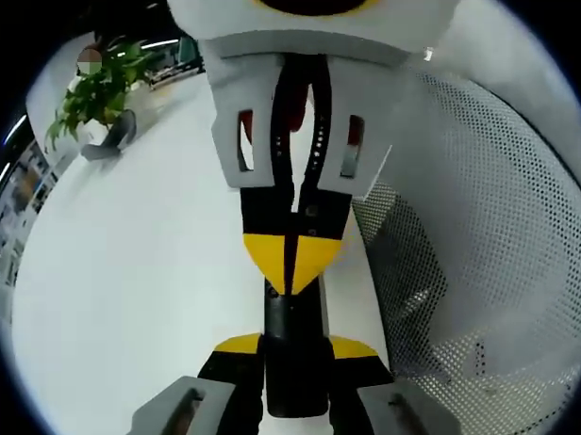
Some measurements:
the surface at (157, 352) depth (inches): 4.2
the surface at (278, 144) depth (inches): 3.2
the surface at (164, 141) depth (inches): 12.5
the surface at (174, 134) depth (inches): 13.1
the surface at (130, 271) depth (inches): 6.0
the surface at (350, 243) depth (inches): 6.4
